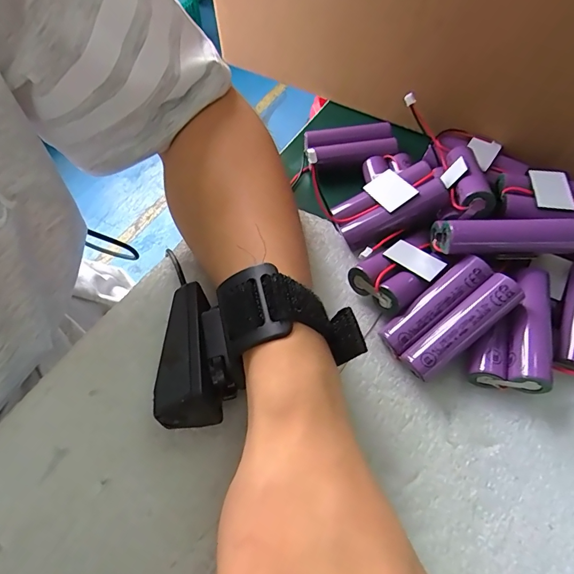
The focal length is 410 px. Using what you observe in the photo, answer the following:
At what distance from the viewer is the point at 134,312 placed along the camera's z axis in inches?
9.62

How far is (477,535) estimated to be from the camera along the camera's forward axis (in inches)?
7.32

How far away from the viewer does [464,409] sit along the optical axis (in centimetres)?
21.3

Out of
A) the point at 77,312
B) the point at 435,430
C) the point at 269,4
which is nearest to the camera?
the point at 435,430

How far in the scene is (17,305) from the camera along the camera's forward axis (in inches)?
9.17

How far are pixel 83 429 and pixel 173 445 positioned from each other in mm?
49

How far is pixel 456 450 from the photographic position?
20.3 centimetres

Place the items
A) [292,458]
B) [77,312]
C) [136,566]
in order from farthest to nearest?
[77,312]
[136,566]
[292,458]

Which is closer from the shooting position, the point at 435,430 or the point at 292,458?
the point at 292,458

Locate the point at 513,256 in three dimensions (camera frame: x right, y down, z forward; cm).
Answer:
(12.1, -1.7, 22.6)

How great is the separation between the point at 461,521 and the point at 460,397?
0.06 m

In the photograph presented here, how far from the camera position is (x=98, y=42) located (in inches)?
7.29

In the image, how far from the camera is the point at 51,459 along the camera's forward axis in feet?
0.65

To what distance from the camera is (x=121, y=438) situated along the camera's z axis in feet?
0.67

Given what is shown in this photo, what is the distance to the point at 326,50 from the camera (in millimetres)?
325

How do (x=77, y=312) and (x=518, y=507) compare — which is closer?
(x=518, y=507)

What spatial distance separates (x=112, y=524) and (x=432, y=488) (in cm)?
14.9

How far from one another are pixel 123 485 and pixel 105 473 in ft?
0.04

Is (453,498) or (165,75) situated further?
(165,75)

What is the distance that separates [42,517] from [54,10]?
0.23 m

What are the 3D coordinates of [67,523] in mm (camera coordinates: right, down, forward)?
(-102, 110, 184)

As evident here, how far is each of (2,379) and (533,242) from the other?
0.31 metres

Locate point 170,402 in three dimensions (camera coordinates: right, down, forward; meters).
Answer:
(-0.054, 0.053, 0.185)
